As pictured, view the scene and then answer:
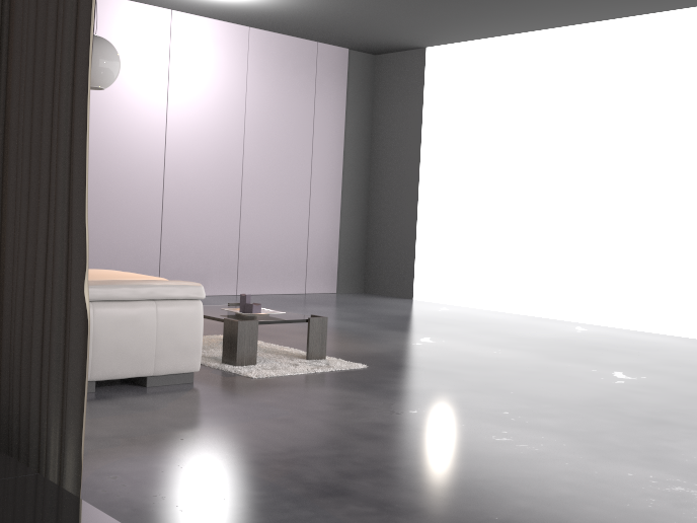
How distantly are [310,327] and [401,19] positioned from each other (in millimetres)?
4674

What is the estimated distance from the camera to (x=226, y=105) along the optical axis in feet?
32.1

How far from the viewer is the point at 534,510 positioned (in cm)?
294

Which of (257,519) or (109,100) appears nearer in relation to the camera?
(257,519)

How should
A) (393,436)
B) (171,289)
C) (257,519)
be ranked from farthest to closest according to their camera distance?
(171,289) > (393,436) > (257,519)

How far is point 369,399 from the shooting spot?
15.0 ft

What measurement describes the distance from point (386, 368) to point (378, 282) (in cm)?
562

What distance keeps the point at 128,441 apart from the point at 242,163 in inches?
265

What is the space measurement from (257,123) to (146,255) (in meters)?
2.03

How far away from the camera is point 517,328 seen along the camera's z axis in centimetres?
820

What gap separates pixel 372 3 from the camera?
28.2 ft

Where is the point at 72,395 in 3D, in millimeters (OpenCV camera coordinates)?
(-686, 333, 2225)

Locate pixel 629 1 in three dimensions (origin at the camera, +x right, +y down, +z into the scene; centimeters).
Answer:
(253, -234, 808)

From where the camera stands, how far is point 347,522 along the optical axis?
8.92ft

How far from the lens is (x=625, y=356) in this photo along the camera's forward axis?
6.75 meters

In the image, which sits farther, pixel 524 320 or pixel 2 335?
pixel 524 320

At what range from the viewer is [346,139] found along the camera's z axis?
11031 mm

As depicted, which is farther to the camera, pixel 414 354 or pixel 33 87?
pixel 414 354

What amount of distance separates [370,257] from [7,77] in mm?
8805

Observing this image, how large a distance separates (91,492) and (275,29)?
25.9 feet

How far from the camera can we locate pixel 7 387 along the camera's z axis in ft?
8.45

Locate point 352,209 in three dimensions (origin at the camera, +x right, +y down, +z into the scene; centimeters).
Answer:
(4, -65, 1117)

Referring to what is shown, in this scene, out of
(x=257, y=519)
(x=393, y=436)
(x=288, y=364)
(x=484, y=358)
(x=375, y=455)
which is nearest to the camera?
(x=257, y=519)
